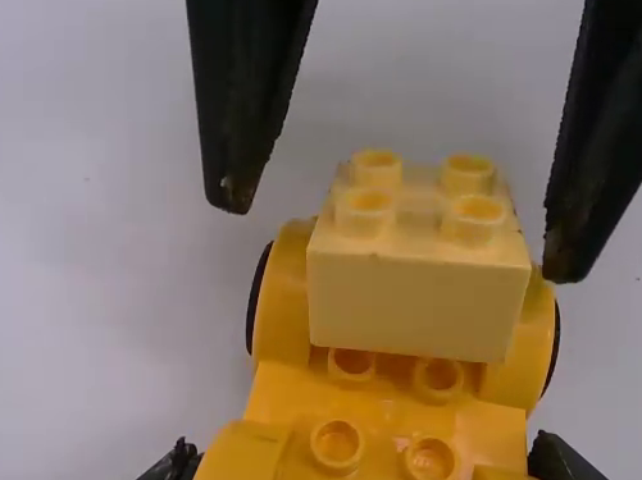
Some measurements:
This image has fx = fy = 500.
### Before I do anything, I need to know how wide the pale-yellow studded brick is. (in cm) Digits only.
3.3

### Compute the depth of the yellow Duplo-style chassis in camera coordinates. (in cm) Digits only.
9.1

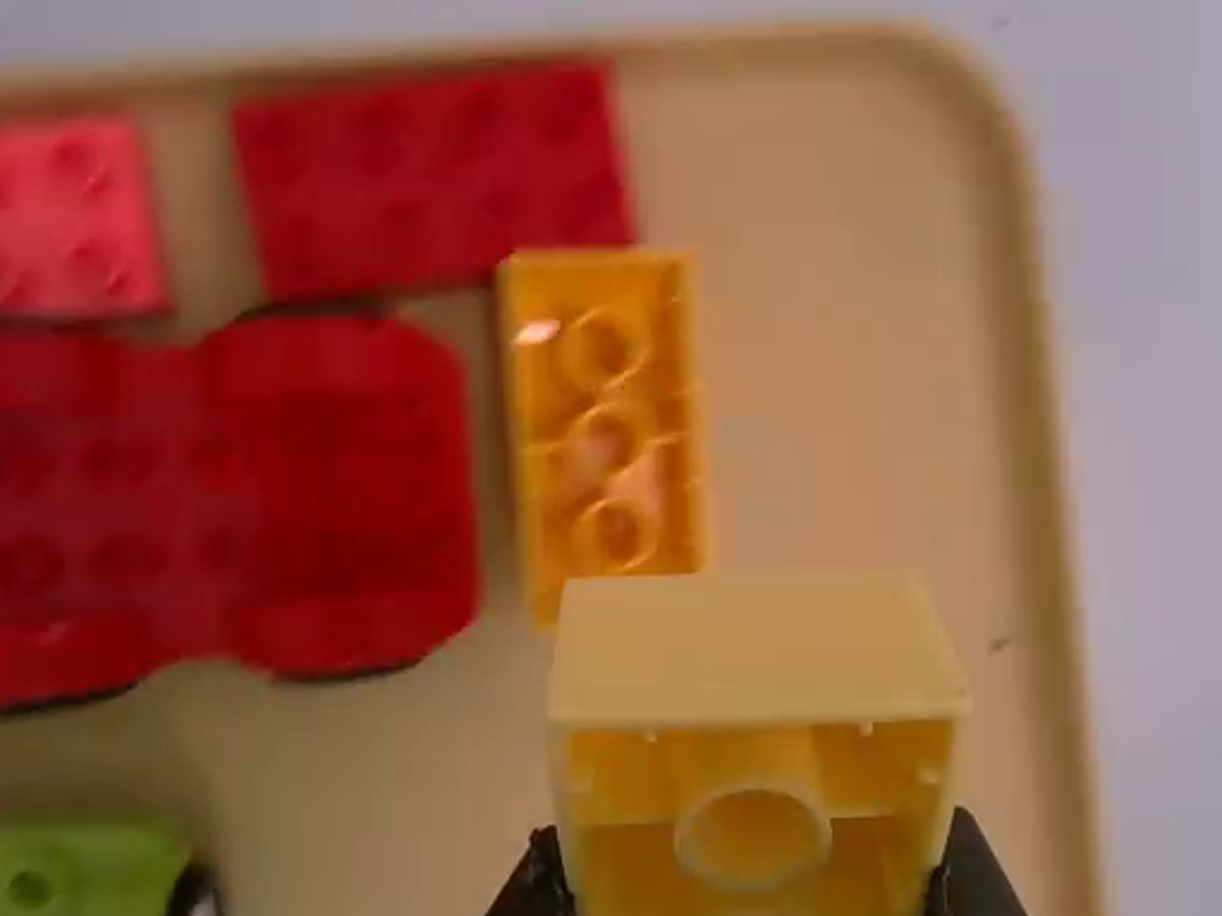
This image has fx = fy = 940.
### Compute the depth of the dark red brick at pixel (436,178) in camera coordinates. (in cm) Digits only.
15.7

